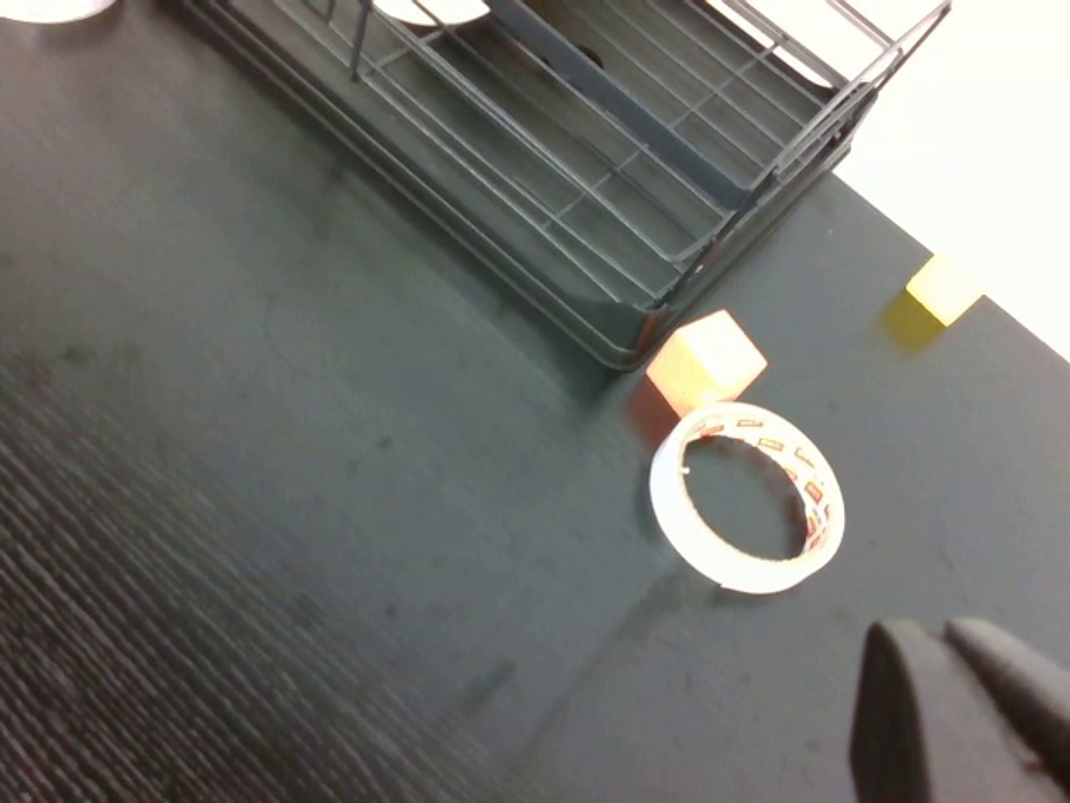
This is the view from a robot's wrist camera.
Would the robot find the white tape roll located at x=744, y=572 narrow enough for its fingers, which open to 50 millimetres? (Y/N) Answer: N
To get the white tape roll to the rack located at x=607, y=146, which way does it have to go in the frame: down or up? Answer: up
